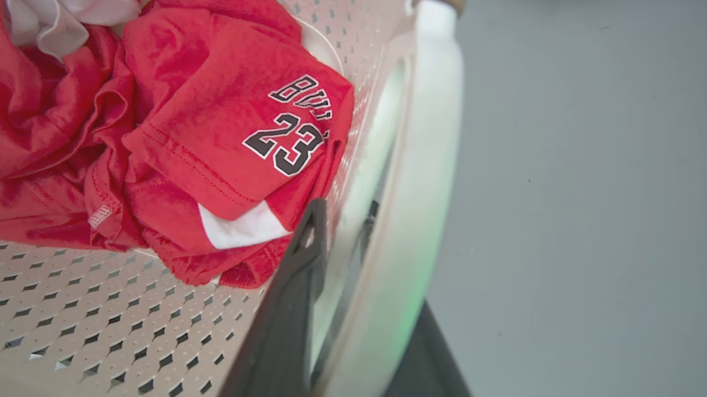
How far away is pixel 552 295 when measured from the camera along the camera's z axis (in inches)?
17.18

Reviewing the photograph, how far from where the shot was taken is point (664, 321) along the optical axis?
44.7 cm

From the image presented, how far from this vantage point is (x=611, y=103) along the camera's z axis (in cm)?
42.7

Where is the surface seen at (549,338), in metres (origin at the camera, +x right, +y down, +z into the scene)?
(0.267, 0.191, 0.440)

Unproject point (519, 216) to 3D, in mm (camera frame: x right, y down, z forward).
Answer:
(220, 25, 428)

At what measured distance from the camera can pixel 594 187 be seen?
0.431 meters

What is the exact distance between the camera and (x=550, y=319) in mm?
438

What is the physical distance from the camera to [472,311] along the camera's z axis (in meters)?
0.432

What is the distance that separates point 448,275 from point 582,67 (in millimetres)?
332

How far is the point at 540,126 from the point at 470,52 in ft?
0.445

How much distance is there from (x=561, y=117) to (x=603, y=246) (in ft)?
0.603

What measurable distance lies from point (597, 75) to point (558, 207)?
0.186 m

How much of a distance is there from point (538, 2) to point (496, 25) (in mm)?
65

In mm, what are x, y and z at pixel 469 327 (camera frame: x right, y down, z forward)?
(156, 174, 433)

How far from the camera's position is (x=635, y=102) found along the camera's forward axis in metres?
0.428

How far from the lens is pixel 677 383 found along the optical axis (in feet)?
1.489

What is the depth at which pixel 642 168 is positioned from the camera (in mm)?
433

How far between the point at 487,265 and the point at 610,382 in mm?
251
